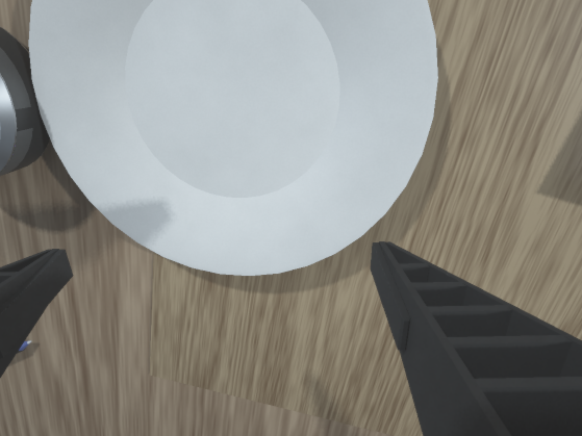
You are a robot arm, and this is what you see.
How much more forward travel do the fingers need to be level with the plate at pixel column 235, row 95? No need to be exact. 97 millimetres
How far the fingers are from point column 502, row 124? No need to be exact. 150 millimetres
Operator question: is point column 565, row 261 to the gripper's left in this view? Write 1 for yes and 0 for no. 0
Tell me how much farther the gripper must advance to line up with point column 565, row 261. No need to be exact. 71 millimetres
